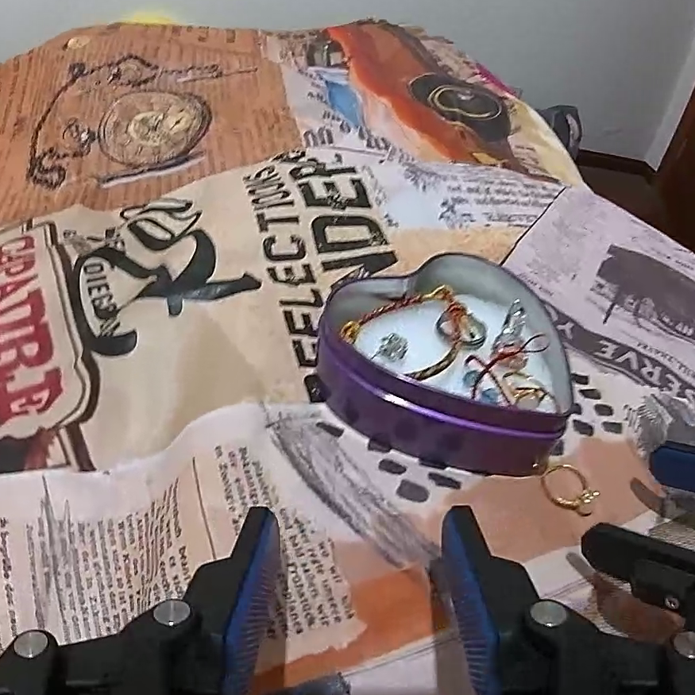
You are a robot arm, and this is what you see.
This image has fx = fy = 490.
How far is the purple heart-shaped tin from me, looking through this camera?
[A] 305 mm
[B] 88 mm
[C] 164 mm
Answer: C
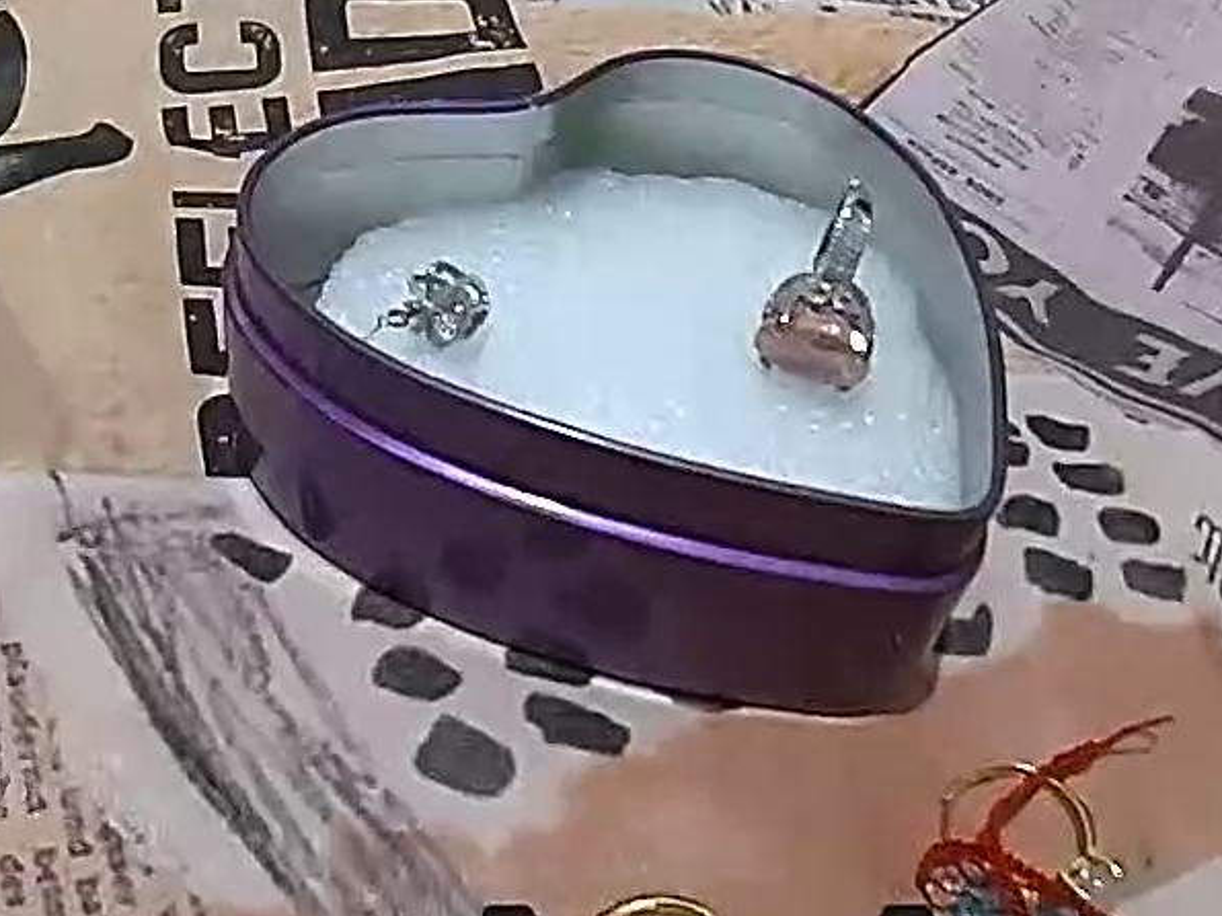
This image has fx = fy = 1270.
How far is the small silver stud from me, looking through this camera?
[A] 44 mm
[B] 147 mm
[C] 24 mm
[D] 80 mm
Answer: B
